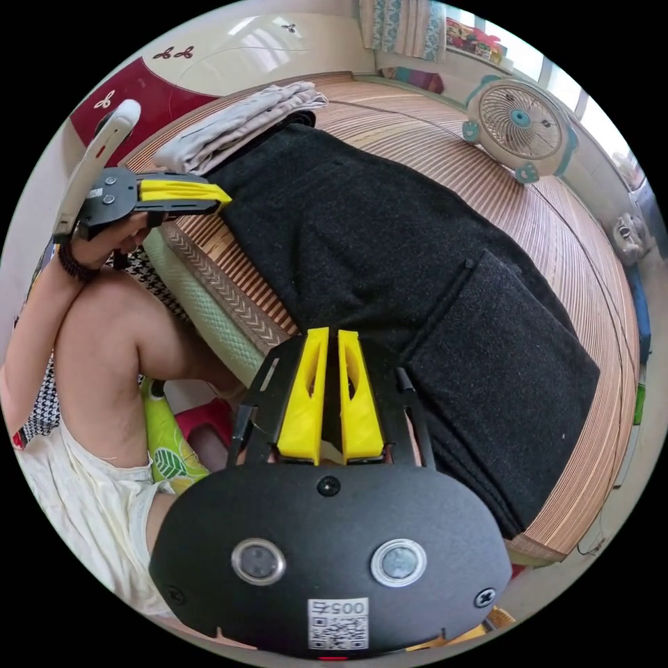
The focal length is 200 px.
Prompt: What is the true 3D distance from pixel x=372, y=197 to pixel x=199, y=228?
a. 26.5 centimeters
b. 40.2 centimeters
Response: a.

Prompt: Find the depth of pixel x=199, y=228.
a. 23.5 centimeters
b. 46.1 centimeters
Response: a.

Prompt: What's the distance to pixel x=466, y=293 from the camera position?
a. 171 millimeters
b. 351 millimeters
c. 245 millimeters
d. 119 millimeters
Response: a.

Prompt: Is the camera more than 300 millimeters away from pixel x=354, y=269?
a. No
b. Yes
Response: a.

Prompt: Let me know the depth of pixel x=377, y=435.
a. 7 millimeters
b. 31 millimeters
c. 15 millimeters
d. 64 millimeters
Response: d.

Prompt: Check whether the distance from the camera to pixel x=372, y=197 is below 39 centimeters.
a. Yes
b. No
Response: a.

